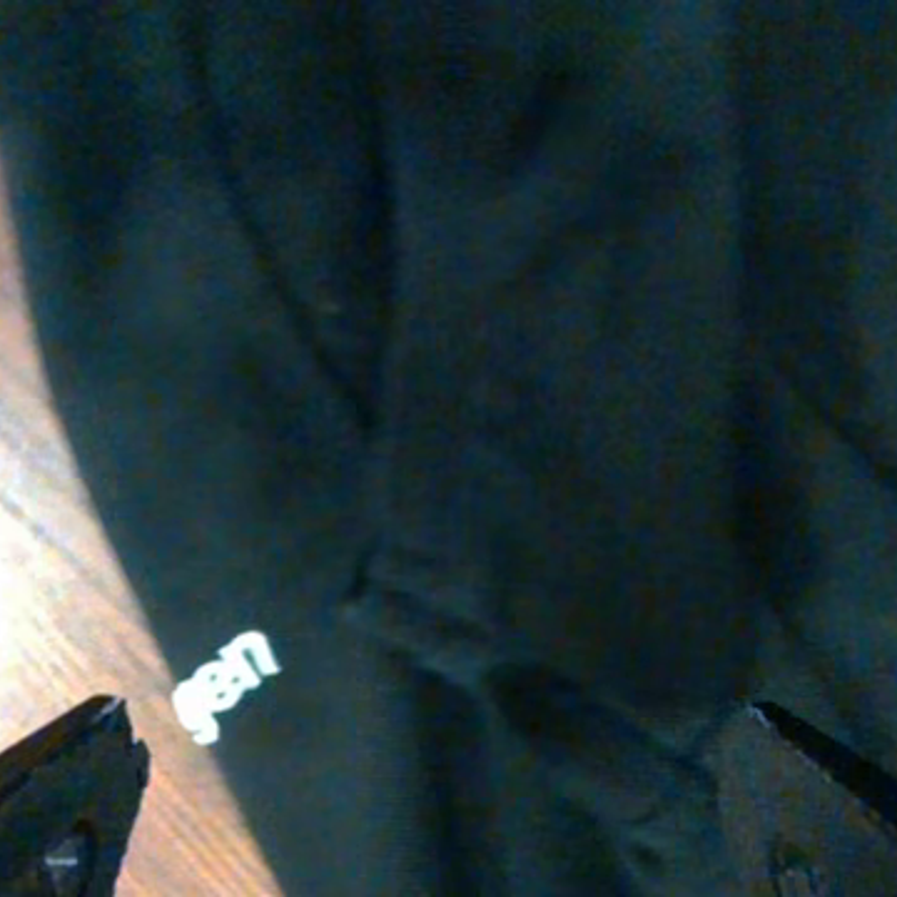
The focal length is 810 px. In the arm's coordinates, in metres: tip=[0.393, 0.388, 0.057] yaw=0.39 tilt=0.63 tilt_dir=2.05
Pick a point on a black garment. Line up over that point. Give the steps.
Black garment: pixel (639, 340)
Spot straight below the gripper: (447, 694)
Gap right in the picture ≈ 0.037 m
Gap up in the picture ≈ 0.066 m
Picture right, in the arm's axes = (cos(yaw), sin(yaw)) = (cos(0.39), sin(0.39)) = (0.925, 0.380)
Picture up, in the arm's axes = (-sin(yaw), cos(yaw)) = (-0.380, 0.925)
Move = gap right × picture right + gap up × picture up = 0.037 × (0.925, 0.380) + 0.066 × (-0.380, 0.925) = (0.009, 0.075) m
Target = tip + move = (0.393, 0.388) + (0.009, 0.075) = (0.402, 0.463) m
Distance to move = √(0.009² + 0.075²) = 0.076 m
Lined up already (within 0.02 m)? 0.076 ≥ 0.02, so no
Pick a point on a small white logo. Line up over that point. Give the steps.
Small white logo: pixel (227, 676)
Spot straight below the gripper: (447, 694)
Gap right in the picture ≈ -0.041 m
Gap up in the picture ≈ 0.002 m
Picture right, in the arm's axes = (cos(yaw), sin(yaw)) = (cos(0.39), sin(0.39)) = (0.925, 0.380)
Picture up, in the arm's axes = (-sin(yaw), cos(yaw)) = (-0.380, 0.925)
Move = gap right × picture right + gap up × picture up = -0.041 × (0.925, 0.380) + 0.002 × (-0.380, 0.925) = (-0.039, -0.014) m
Target = tip + move = (0.393, 0.388) + (-0.039, -0.014) = (0.354, 0.374) m
Distance to move = √((-0.039)² + (-0.014)²) = 0.041 m
Lined up already (within 0.02 m)? 0.041 ≥ 0.02, so no
